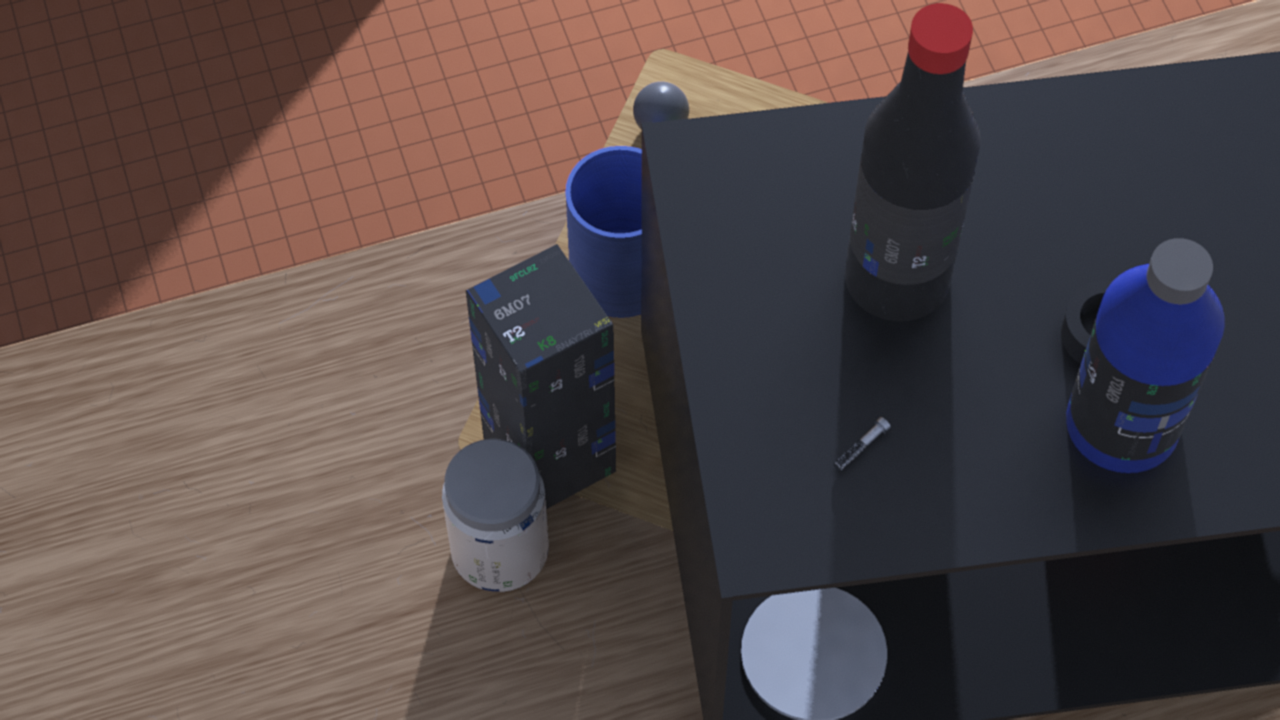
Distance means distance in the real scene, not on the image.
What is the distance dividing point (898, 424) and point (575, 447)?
269 mm

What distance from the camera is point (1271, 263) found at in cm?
137.8

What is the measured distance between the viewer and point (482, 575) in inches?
59.91

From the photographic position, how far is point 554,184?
8.323 feet

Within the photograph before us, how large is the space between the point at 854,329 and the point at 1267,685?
0.385 metres

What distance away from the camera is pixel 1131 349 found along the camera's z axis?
1213 mm

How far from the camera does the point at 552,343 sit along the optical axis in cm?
141.3

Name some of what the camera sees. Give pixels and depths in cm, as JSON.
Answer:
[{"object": "bottle", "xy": [1146, 359], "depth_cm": 121.2}, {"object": "coaster", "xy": [814, 654], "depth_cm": 151.5}]

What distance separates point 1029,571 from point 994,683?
0.266 feet

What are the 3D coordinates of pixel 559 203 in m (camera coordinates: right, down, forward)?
(-0.056, -0.109, 1.691)

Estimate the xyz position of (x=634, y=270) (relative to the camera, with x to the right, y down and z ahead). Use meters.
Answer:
(-0.004, -0.059, 1.594)

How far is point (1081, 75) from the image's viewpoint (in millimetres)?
1442

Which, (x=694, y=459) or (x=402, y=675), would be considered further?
(x=402, y=675)

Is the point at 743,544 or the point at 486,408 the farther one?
the point at 486,408

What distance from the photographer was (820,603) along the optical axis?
153.2 cm

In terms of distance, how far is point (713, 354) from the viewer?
1.349m

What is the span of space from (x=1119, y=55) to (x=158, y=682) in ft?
2.653
